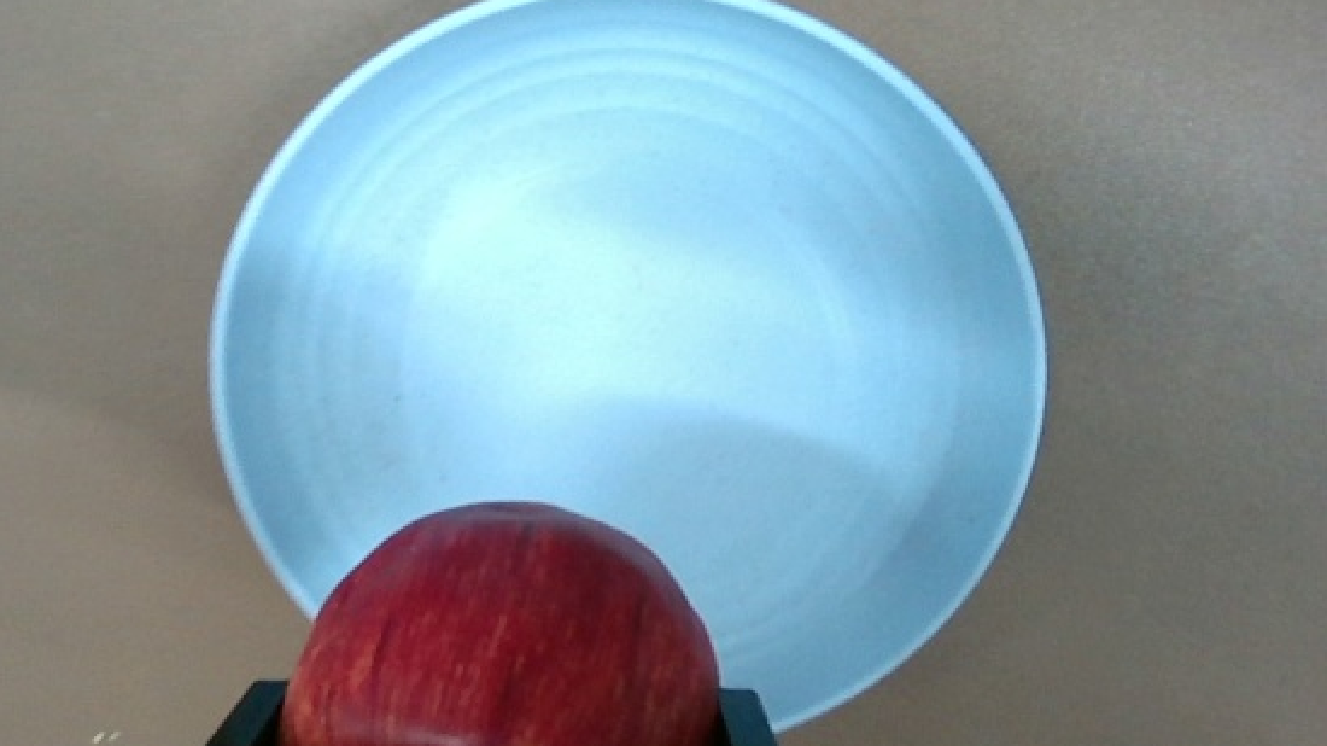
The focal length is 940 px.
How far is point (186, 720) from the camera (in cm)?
30.3
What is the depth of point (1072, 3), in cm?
20.9
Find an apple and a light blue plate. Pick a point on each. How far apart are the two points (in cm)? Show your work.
Apple: at (498, 739), depth ≈ 11.7 cm
Light blue plate: at (633, 252), depth ≈ 22.9 cm
Difference in the image plane ≈ 8.4 cm
Depth difference = 22.9 − 11.7 = 11.2 cm
Total distance = √(difference in the image plane² + depth difference²) = √(8.4² + 11.2²) = 14.0 cm
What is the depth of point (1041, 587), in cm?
26.3
